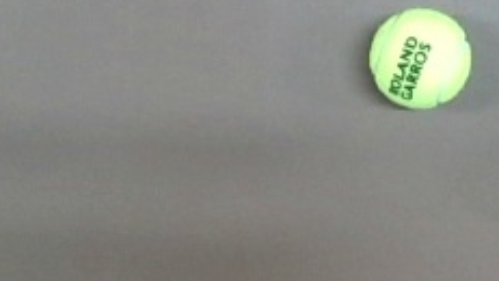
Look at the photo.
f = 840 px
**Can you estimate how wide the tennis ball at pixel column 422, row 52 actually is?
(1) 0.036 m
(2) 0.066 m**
(2)

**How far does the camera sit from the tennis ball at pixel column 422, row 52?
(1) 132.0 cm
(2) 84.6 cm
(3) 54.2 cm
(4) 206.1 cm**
(3)

